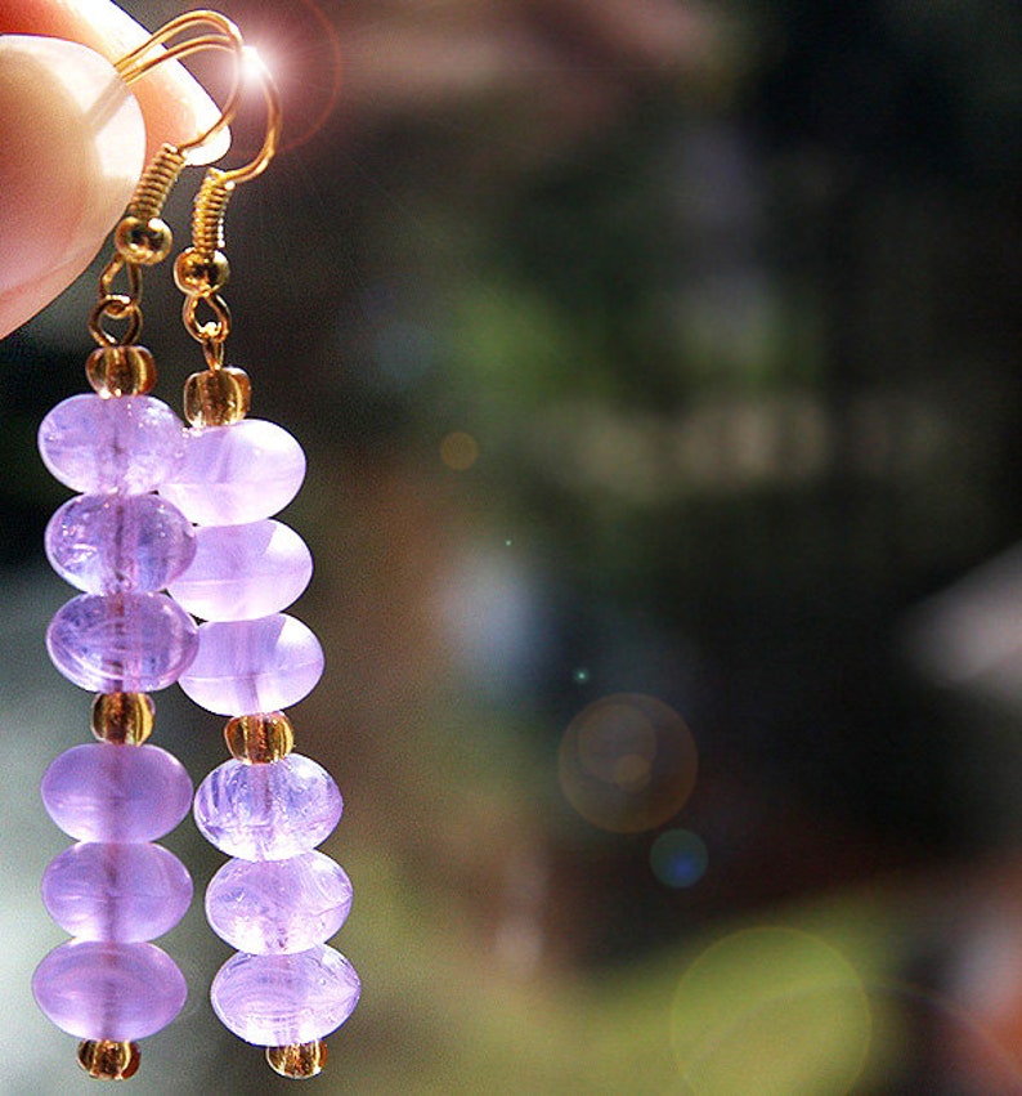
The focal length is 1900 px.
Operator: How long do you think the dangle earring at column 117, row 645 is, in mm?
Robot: 64 millimetres.
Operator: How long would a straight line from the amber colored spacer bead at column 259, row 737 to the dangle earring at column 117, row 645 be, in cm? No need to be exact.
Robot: 1 centimetre.
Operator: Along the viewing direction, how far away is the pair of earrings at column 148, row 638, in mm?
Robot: 115 millimetres.
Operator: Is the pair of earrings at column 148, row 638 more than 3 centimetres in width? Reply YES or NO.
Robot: NO.
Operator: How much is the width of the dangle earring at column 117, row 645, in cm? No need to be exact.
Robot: 1 centimetre.
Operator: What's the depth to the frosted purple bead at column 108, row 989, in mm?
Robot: 117 millimetres.
